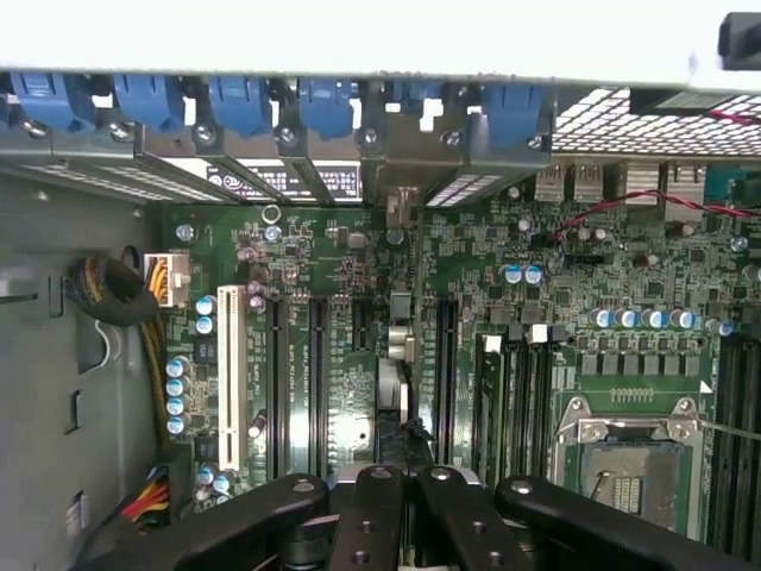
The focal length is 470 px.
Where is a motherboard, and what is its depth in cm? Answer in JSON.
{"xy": [555, 359], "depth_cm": 23.0}
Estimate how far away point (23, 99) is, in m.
0.100
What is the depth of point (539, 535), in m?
0.096
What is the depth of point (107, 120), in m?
0.111
